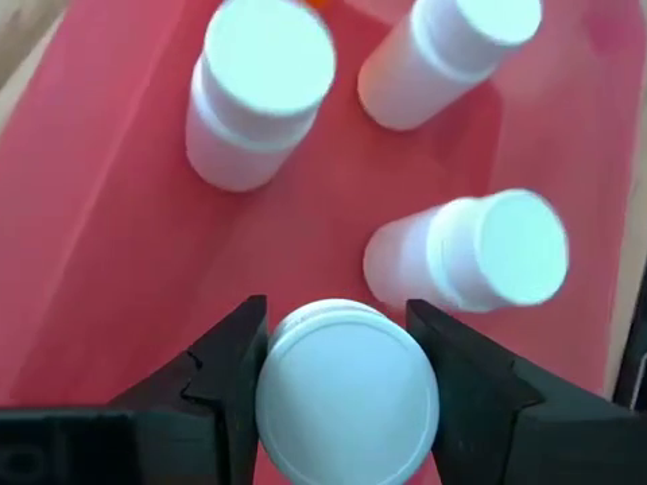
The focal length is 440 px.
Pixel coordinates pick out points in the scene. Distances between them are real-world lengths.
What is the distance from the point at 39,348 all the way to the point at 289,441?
0.118 m

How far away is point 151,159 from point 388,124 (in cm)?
10.7

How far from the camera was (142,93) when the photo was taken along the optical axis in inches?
6.83

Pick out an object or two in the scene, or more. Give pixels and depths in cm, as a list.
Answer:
- pill bottle (344, 391): 8.0 cm

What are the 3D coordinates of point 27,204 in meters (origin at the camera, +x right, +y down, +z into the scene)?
(-0.109, -0.014, 0.154)

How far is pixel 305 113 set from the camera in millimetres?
118

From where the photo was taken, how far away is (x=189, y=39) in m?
0.183

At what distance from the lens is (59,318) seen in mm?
152

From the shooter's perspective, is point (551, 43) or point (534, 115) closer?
point (551, 43)

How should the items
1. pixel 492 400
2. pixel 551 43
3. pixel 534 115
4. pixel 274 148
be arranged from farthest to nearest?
pixel 534 115 → pixel 551 43 → pixel 274 148 → pixel 492 400

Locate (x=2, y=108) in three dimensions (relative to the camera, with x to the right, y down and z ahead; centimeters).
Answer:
(-11.9, -5.0, 15.5)

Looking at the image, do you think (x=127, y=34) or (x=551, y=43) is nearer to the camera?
(x=127, y=34)

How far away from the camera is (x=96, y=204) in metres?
0.162

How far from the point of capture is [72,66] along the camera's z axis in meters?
0.166

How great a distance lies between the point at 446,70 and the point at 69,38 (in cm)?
14.6

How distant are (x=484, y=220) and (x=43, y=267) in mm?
152

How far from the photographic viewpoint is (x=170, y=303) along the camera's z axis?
166 mm

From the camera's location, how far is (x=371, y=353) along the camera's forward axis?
0.267 feet
